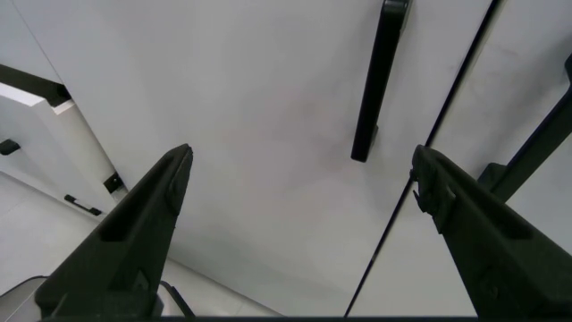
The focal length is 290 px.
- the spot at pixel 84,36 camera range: 26.8 centimeters
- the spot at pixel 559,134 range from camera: 14.2 centimeters
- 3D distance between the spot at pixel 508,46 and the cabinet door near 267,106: 15.8 centimeters
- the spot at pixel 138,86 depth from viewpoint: 28.7 centimeters
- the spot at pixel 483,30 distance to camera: 15.3 centimeters
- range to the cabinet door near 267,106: 23.8 centimeters
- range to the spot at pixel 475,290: 8.4 centimeters
